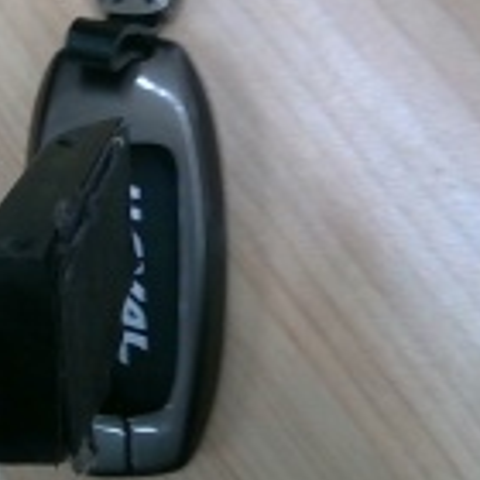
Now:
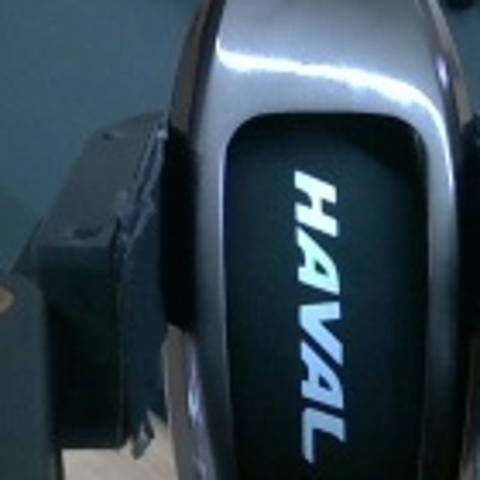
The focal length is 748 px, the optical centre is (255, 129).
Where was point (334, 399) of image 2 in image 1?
moved
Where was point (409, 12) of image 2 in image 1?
moved
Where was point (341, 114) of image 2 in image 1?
moved
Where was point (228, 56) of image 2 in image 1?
moved
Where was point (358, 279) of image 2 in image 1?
moved
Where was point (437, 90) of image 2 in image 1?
moved
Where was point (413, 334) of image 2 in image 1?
moved
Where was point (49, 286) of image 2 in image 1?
on the gripper
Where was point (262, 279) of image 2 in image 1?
moved
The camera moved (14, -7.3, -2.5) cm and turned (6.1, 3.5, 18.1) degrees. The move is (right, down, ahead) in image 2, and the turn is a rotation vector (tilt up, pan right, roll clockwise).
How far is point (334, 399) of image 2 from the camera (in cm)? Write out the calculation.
Same point in image 1: it moved, so can't triangulate
Depth by eye ≈ 8.5 cm
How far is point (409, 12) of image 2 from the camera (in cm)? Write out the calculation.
Same point in image 1: it moved, so can't triangulate
Depth by eye ≈ 9.5 cm
